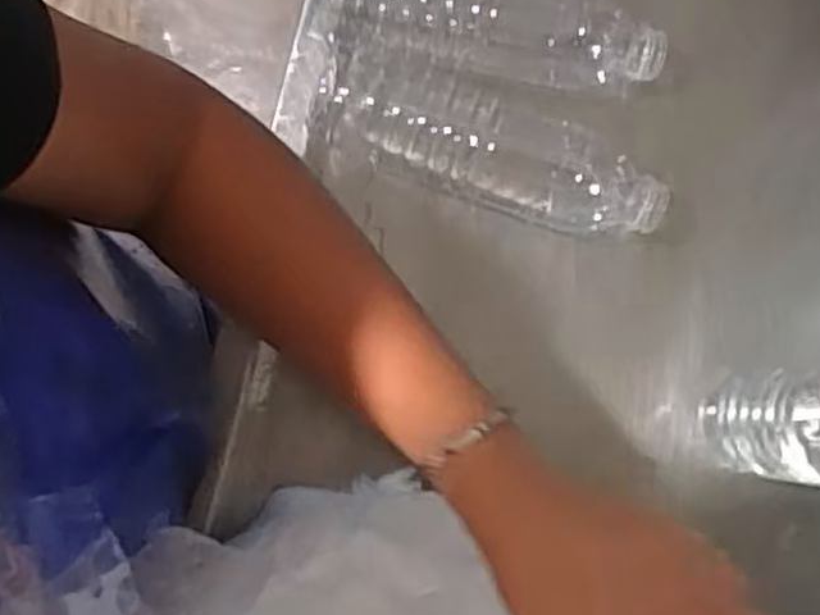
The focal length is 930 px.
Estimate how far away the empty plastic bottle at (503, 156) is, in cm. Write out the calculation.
Endpoints: (337, 94), (666, 215)
Real span: about 20.6 cm
Span in the image = sqrt((666 - 337)^2 + (215 - 94)^2) = 351 px
Distance = focal length * real span / span in the image = 930 * 20.6 / 351 = 54.6 cm
